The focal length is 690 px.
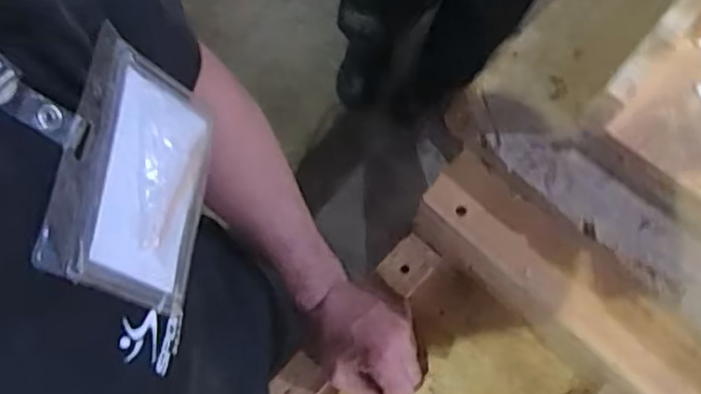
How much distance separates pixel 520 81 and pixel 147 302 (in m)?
0.39

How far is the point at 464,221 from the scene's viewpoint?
1.888 ft

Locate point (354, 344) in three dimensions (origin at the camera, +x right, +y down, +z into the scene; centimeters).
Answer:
(0.3, 12.7, 60.1)

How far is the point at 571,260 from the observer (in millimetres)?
559

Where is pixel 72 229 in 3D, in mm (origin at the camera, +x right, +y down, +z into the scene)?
(-101, 12, 248)

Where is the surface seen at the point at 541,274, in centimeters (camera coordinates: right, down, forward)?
(15.1, 6.1, 55.4)

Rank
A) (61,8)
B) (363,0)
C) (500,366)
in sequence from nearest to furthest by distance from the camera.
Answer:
(61,8) < (500,366) < (363,0)

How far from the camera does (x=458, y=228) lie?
57.8cm

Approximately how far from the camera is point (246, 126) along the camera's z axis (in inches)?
21.16

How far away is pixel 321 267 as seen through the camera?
0.61 m

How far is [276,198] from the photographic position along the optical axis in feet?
1.84

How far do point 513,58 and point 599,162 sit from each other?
109 millimetres

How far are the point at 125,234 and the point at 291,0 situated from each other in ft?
4.94

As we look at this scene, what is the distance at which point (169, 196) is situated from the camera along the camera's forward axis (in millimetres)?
295

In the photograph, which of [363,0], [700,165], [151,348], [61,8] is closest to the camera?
[61,8]

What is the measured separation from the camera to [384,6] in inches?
40.74

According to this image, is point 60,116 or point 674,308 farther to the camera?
point 674,308

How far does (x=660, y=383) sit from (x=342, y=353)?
25.4 centimetres

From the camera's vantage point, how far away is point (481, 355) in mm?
669

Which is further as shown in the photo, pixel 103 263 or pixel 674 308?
pixel 674 308

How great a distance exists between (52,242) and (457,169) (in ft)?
1.30

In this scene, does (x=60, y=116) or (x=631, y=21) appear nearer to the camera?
(x=60, y=116)

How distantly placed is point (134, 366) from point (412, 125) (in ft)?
4.49
